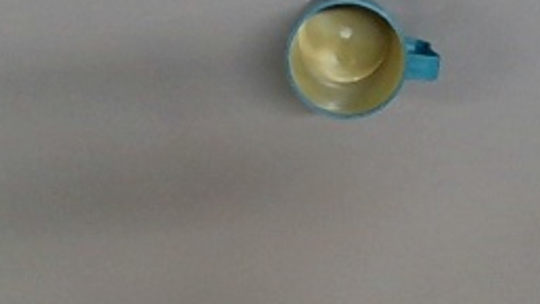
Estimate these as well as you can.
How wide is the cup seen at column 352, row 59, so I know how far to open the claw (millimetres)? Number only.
97

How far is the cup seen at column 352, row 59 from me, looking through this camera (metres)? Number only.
0.640

